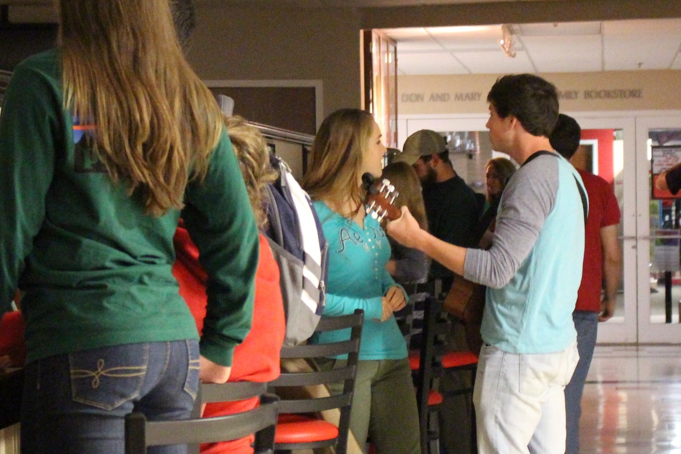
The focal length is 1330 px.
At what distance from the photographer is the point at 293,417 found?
3.68 meters

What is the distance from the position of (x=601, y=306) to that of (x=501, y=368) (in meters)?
2.29

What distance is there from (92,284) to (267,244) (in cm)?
80

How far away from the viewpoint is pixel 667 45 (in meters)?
11.8

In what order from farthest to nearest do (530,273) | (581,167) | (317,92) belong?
(317,92)
(581,167)
(530,273)

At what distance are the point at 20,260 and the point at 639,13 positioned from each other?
26.7 ft

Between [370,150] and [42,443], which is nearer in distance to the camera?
[42,443]

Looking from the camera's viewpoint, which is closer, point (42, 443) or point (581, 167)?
point (42, 443)

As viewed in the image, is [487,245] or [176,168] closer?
[176,168]

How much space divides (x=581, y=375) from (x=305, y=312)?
2348mm

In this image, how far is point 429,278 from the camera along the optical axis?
584cm

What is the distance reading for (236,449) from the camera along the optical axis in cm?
245

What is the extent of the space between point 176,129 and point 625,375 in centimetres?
875

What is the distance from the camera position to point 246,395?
2.35m

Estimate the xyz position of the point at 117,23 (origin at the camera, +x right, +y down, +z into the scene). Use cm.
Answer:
(-37, -33, 218)

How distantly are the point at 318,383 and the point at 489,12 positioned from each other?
6996mm

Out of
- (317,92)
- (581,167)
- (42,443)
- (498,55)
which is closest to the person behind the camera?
(42,443)

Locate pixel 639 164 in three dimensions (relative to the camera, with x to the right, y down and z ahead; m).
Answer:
(3.02, -0.63, 13.42)

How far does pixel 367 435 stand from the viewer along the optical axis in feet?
13.6

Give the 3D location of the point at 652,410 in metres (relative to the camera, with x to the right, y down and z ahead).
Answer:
(2.00, 1.18, 8.48)

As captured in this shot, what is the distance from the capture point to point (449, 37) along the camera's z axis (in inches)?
441

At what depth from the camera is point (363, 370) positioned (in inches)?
159

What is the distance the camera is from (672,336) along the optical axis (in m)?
13.2
